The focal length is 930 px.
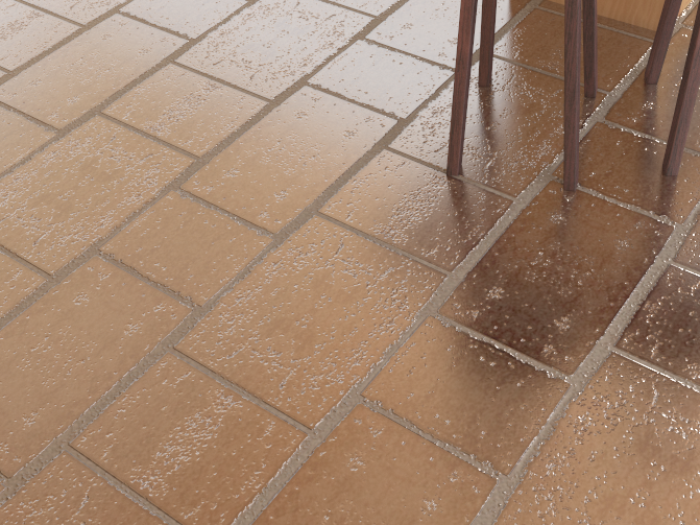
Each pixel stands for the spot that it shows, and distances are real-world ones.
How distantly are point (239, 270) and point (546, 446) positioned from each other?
0.85 metres

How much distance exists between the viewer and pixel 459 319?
2.05m

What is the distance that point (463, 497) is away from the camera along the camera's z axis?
1.75 meters

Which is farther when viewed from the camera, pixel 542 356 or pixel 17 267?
pixel 17 267

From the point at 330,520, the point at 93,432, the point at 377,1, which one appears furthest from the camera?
the point at 377,1

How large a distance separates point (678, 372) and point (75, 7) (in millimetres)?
2337

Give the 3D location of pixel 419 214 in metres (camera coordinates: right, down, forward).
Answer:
(0.18, -0.12, 2.30)

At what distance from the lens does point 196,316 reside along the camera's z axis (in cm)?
215

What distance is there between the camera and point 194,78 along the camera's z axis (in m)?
2.82

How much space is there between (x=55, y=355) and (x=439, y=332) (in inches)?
33.8

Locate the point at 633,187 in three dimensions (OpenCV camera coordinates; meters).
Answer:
(0.71, -0.19, 2.29)

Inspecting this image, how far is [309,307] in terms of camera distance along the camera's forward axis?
213 cm

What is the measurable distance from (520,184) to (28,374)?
4.11 ft

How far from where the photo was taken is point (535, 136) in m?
2.47

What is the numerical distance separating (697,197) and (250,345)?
1145 millimetres

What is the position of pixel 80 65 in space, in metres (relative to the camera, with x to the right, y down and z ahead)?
(-0.84, -0.61, 2.93)

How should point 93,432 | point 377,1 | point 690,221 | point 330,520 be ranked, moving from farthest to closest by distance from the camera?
1. point 377,1
2. point 690,221
3. point 93,432
4. point 330,520

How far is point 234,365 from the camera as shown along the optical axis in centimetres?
203

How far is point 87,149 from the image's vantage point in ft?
8.62

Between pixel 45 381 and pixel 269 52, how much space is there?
4.24ft

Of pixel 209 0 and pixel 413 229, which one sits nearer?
pixel 413 229

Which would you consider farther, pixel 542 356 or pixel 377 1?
pixel 377 1

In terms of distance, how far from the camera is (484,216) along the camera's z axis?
7.47 ft
